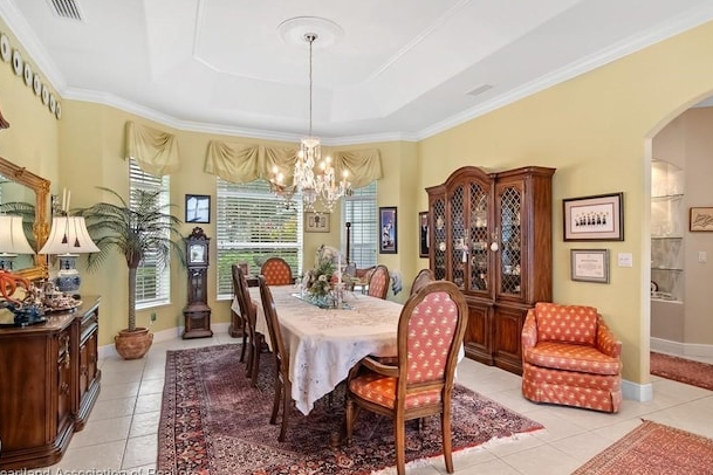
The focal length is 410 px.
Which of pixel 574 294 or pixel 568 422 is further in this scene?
pixel 574 294

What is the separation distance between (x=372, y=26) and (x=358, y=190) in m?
3.26

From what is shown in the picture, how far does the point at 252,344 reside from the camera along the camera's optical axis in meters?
3.91

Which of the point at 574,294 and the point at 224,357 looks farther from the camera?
the point at 224,357

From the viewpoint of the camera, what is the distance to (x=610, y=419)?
3.13 meters

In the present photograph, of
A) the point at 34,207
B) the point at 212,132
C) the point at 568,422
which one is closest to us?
the point at 568,422

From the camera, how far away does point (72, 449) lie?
268 centimetres

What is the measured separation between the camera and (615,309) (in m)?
3.66

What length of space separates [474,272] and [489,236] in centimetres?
49

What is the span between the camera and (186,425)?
119 inches

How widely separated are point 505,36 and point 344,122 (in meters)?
2.75

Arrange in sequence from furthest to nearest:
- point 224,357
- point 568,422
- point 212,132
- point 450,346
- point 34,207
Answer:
1. point 212,132
2. point 224,357
3. point 34,207
4. point 568,422
5. point 450,346

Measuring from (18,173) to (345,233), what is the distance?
445cm

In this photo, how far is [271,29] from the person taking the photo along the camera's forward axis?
3901 millimetres

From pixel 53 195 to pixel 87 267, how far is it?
2.92ft

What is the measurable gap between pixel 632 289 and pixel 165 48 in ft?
16.1

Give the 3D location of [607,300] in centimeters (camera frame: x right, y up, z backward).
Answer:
(231, -58, -373)

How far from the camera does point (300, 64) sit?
4.71 meters

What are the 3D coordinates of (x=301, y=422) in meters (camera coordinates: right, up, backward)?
(-0.41, -1.39, -3.04)

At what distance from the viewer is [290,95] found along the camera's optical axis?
220 inches

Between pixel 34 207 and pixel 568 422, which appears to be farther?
pixel 34 207

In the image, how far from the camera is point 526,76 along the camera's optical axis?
4269 millimetres

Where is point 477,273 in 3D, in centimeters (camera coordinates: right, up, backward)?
(140, -42, -472)
